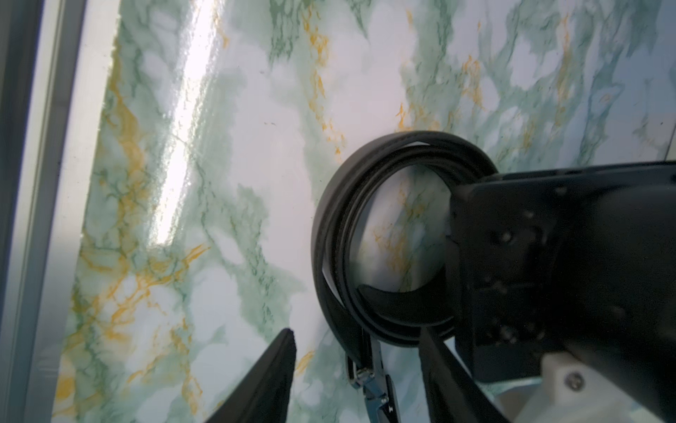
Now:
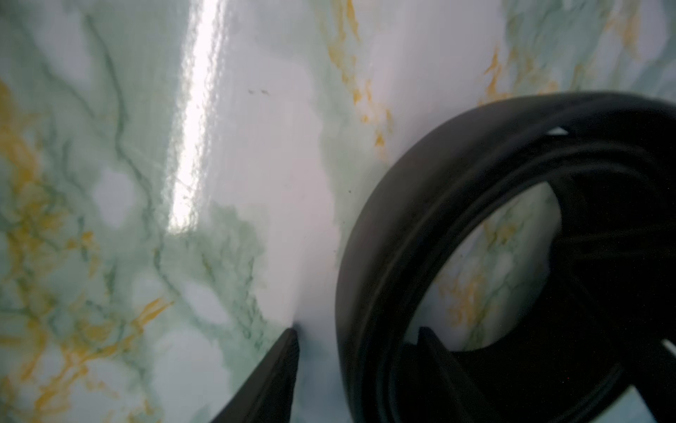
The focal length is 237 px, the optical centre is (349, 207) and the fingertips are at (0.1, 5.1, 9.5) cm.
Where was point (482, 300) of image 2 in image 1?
[408, 255]
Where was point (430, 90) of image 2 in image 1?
[365, 124]
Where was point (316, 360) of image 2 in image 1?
[299, 293]
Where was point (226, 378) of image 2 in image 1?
[238, 304]
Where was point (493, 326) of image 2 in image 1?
[416, 274]
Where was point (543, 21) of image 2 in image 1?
[426, 89]
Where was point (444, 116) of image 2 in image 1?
[375, 138]
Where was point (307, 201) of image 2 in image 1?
[295, 186]
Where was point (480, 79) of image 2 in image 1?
[394, 119]
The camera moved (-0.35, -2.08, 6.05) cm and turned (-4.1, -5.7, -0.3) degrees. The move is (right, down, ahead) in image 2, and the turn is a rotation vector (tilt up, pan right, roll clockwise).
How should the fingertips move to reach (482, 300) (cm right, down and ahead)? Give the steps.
Same point in image 1: (408, 255)
Lens distortion: small
With the camera's turn undone = (408, 255) rotated by (4.1, 5.7, 0.3) degrees = (433, 239)
Shift in y = 239 - 300 = -61 px
Pixels from centre = 239 - 207 = 32 px
Depth = (focal length * move down - pixels from centre * move ahead) / shift = (237 * (-2.08) - 32 * 6.05) / (-61) = (-492.96 - 193.6) / (-61) = -686.56 / (-61) = 11.3 cm
Right of the camera ≈ 6.3 cm
Down from the camera ≈ 4.1 cm
From the fingertips = (right, down, depth) - fingertips = (6.3, 4.1, 11.3) - (0.1, 5.1, 9.5) = (6.2, -1.0, 1.8) cm
Between the fingers? no
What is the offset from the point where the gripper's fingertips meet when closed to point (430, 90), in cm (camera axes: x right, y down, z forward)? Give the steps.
Same point in image 1: (365, 124)
Lens distortion: small
With the camera's turn undone = (365, 124) rotated by (4.1, 5.7, 0.3) degrees = (390, 103)
Shift in x = 390 - 430 = -40 px
Pixels from centre = 390 - 349 = 41 px
Depth = (focal length * move right - pixels from centre * move ahead) / shift = (237 * (-0.35) - 41 * 6.05) / (-40) = (-82.95 - 248.05) / (-40) = -331 / (-40) = 8.3 cm
Right of the camera ≈ 2.8 cm
Down from the camera ≈ -3.8 cm
From the fingertips = (right, down, depth) - fingertips = (2.8, -3.8, 8.3) - (0.1, 5.1, 9.5) = (2.7, -8.9, -1.2) cm
Between the fingers? no
